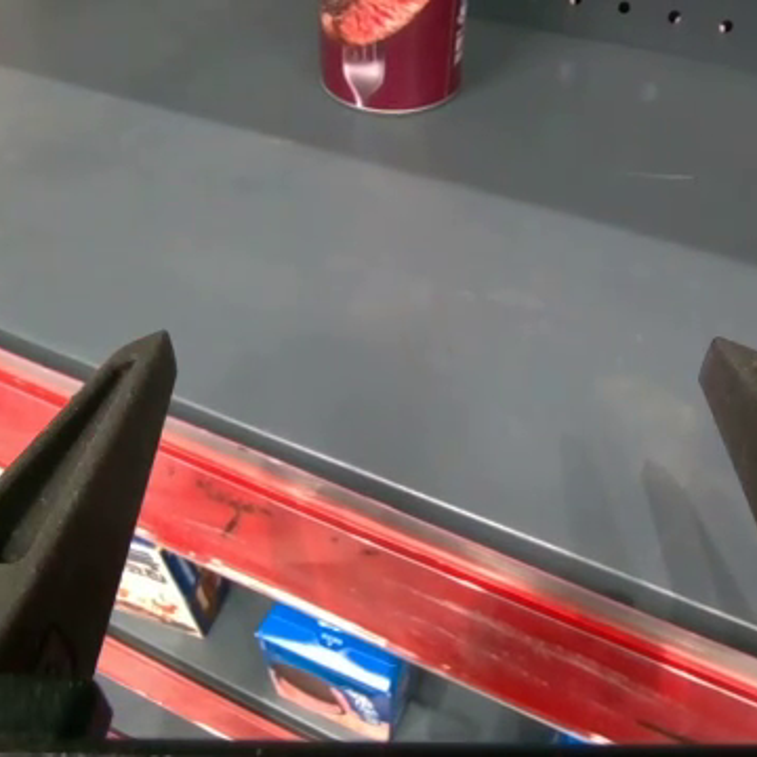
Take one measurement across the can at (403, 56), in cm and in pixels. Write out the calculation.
True size ≈ 5.6 cm
Edge pixels: (320, 56), (461, 56)
Size in pixels = 461 − 320 = 141 px
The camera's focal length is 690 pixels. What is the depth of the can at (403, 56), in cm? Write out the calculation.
Distance = focal length × true size ÷ size in pixels = 690 × 5.6 ÷ 141 = 27.4 cm
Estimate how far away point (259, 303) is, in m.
0.20
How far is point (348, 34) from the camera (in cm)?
26.5
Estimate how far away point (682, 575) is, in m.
0.15
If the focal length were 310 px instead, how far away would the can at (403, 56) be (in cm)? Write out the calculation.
Distance = focal length × true size ÷ size in pixels = 310 × 5.6 ÷ 141 = 12.3 cm
